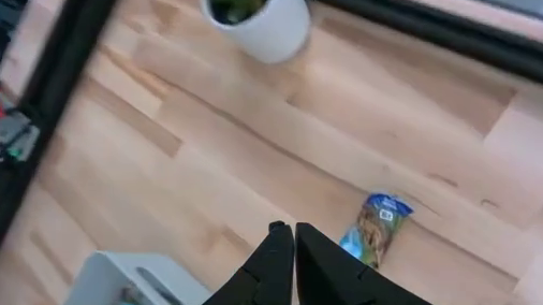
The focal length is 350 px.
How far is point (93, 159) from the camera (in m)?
0.44
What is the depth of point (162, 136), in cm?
39.5
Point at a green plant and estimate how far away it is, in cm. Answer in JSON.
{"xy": [251, 12], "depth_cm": 28.1}
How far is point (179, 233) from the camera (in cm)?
37.1
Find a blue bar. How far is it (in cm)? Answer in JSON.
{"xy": [376, 229], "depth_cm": 26.7}
